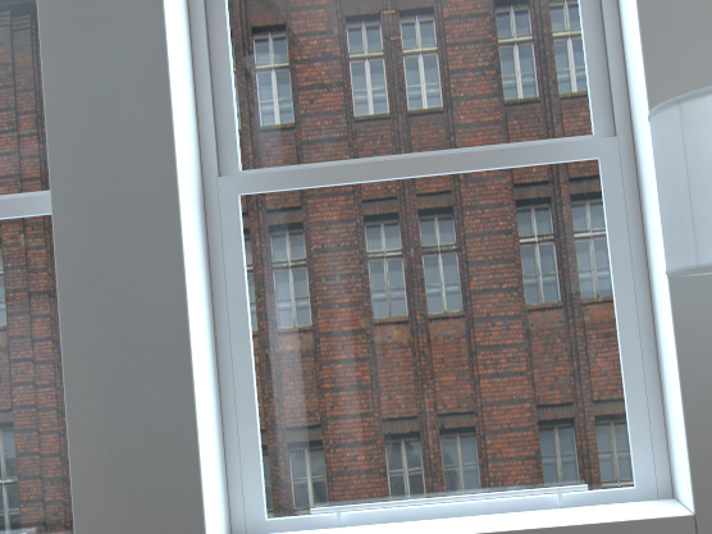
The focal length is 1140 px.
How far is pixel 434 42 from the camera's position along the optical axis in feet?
12.4

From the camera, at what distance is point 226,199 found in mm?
3789

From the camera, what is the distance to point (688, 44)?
3.34 meters

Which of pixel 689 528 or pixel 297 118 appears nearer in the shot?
pixel 689 528

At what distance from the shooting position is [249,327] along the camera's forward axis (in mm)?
3766

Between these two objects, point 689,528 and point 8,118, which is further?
point 8,118

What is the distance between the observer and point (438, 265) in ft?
12.2

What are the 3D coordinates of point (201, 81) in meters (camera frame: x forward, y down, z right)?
(3.81, -0.62, -0.52)

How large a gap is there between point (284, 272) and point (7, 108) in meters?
1.12

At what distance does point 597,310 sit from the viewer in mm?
3664

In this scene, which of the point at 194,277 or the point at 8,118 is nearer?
the point at 194,277

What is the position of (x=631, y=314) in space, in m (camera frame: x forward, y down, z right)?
(3.65, 0.15, 0.89)

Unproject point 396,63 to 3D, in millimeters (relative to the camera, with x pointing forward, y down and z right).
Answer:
(3795, -685, 136)

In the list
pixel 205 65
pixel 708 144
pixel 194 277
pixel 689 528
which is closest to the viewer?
pixel 708 144

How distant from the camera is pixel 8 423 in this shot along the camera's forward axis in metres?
3.84

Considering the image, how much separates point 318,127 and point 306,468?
113 cm

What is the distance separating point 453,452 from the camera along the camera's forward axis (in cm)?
369

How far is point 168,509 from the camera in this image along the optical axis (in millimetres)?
3437

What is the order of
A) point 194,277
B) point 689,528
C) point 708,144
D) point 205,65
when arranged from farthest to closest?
point 205,65, point 194,277, point 689,528, point 708,144

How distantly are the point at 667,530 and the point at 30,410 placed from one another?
2078 mm

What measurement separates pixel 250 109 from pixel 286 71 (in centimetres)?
18

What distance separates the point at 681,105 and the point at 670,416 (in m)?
1.49

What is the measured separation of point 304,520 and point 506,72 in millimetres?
1617
